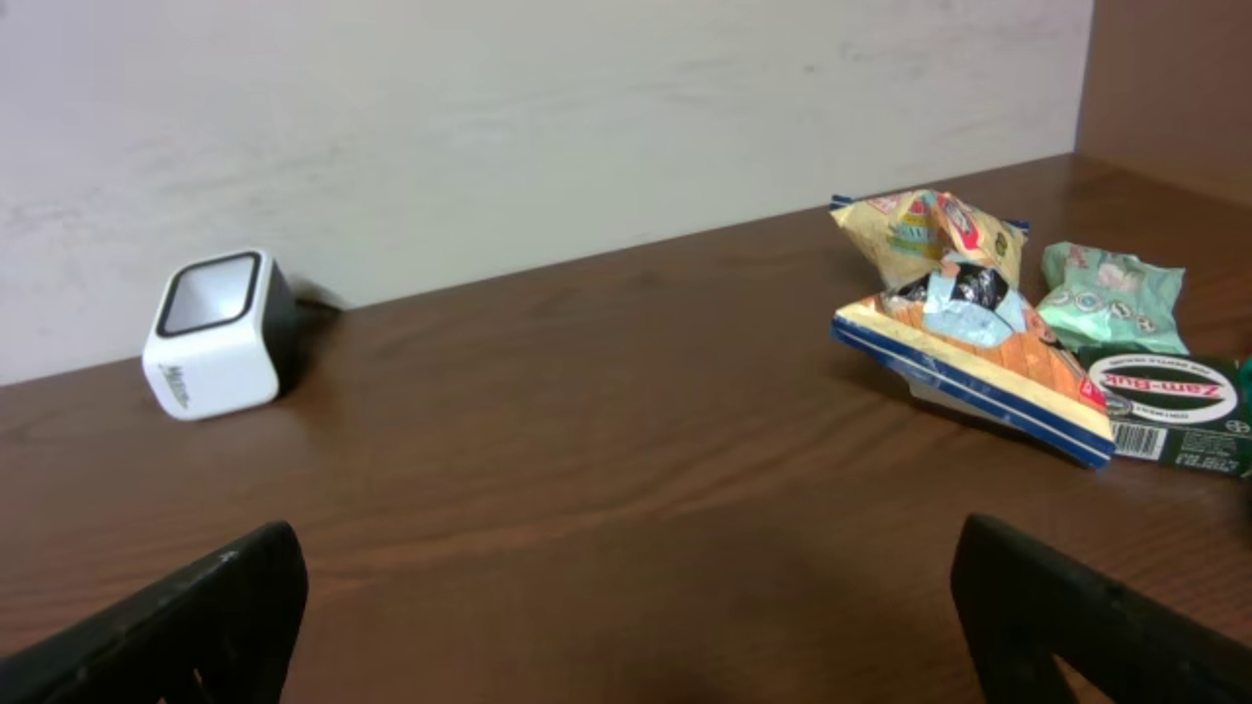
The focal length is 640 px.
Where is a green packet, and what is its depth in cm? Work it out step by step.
Pixel: (1106, 306)
Edges: (1047, 296), (1174, 299)
Size in the image = √((1174 − 1047)² + (299 − 296)²) = 127 px
Actual size ≈ 7.6 cm
Depth = focal length × actual size / size in the image = 640 × 7.6 / 127 = 38.3 cm
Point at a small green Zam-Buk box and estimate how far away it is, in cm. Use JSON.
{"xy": [1176, 399], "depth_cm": 29.5}
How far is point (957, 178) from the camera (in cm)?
61.9
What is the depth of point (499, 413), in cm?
41.7
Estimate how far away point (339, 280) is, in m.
0.571
